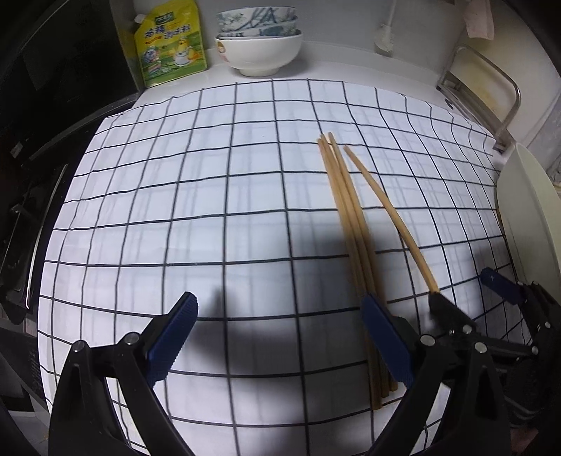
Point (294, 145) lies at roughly 20 cm from the camera.
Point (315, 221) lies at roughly 16 cm from the camera.
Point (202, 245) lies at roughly 15 cm from the camera.
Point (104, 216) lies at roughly 16 cm from the camera.
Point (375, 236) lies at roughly 16 cm from the camera.
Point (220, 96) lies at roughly 23 cm from the camera.
